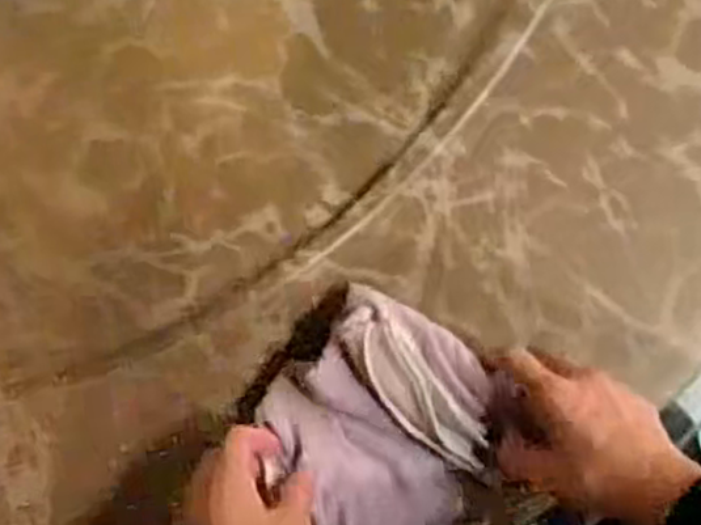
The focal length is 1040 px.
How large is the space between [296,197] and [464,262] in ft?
0.397

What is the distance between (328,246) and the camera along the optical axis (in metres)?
0.701

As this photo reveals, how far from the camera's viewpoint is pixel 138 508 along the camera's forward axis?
704mm

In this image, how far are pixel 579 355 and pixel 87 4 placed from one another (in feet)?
1.347

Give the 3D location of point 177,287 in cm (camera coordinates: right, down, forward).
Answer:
(-11.9, 1.7, 70.5)

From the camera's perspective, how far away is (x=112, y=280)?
707 mm

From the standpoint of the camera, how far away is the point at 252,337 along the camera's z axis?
0.703m

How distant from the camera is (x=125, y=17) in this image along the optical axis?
715 mm

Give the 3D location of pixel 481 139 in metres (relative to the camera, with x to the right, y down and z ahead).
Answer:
(0.087, -0.081, 0.711)

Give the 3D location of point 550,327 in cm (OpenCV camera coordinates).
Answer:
(13.3, 4.5, 70.2)

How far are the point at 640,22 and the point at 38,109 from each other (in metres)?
0.410

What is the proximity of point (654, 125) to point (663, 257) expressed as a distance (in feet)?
0.286

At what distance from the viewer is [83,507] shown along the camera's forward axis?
703 mm

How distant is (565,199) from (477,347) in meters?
0.116

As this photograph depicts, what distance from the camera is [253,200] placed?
2.313ft

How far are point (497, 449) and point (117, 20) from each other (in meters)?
0.384

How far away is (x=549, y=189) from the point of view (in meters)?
0.711

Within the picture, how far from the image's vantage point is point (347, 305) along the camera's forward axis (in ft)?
2.241
